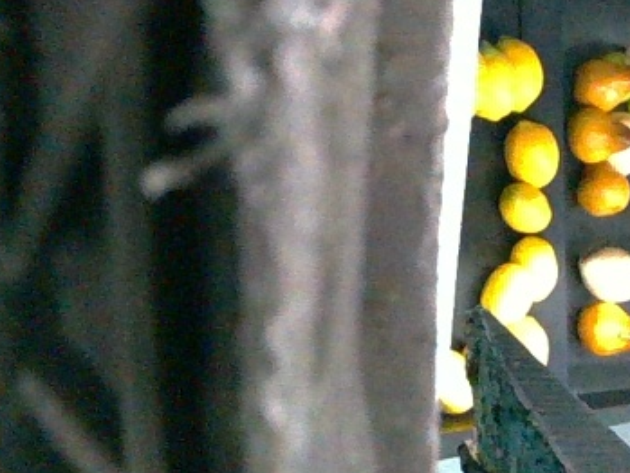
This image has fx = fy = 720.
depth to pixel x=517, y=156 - 86.4 cm
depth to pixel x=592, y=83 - 92.8 cm
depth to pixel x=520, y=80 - 81.5 cm
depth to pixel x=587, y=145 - 93.3 cm
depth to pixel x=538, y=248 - 87.4 cm
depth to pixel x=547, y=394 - 8.0 cm
